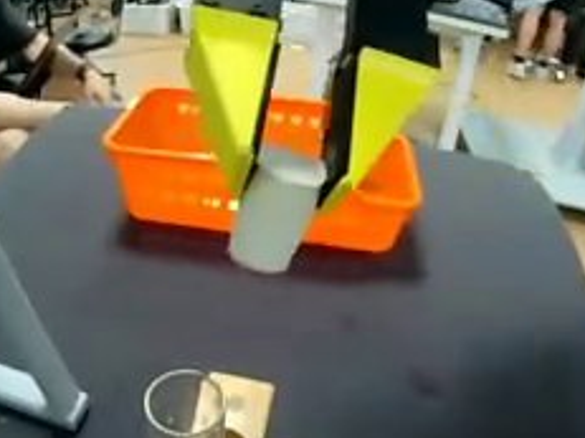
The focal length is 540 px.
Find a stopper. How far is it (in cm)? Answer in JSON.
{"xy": [279, 203], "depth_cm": 11.5}
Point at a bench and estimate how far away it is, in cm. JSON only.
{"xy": [464, 378], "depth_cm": 39.8}
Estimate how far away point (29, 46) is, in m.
1.397
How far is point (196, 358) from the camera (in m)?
0.406
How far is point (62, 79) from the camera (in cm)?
139.9
